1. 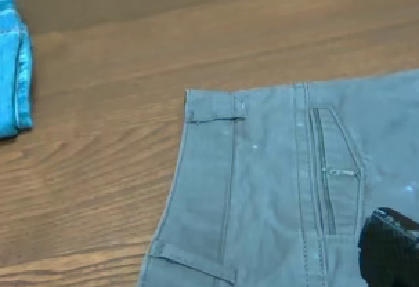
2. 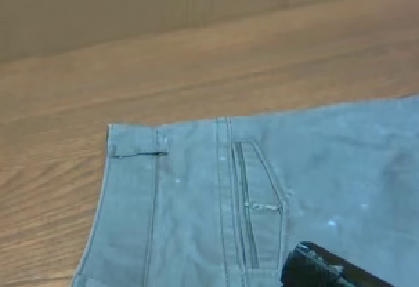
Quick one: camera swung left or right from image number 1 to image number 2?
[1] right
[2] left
[1] right
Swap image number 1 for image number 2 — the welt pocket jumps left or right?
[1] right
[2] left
[2] left
